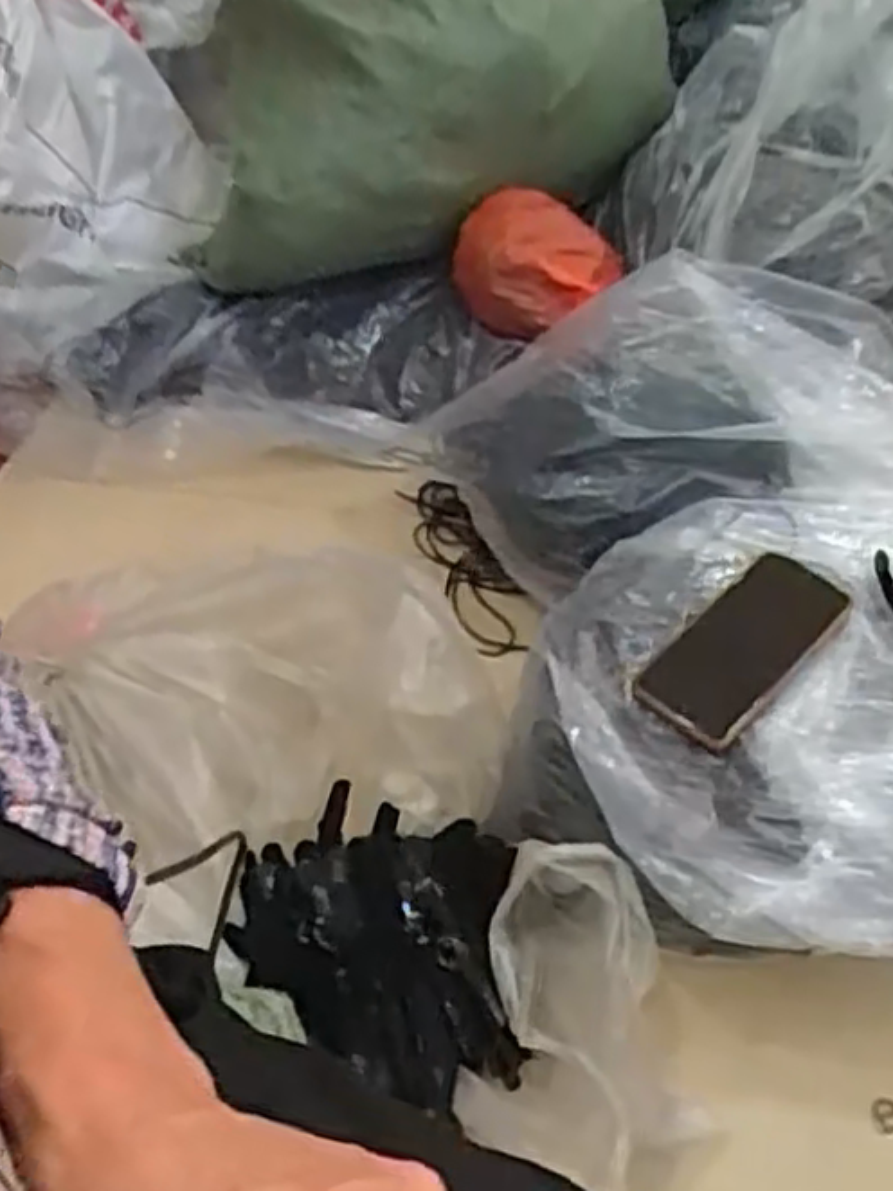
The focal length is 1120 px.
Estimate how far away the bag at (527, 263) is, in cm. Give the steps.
Edge pixels: (469, 313), (593, 226)
Real size across the line of sight ≈ 15.0 cm
Size in pixels = √((593 − 469)² + (313 − 226)²) = 151 px
Distance = focal length × real size ÷ size in pixels = 1120 × 15.0 ÷ 151 = 111.3 cm
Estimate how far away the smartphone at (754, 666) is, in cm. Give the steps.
Edge pixels: (813, 569), (670, 726)
Real size across the line of sight ≈ 14.8 cm
Size in pixels = √((813 − 670)² + (726 − 569)²) = 212 px
Distance = focal length × real size ÷ size in pixels = 1120 × 14.8 ÷ 212 = 78.2 cm
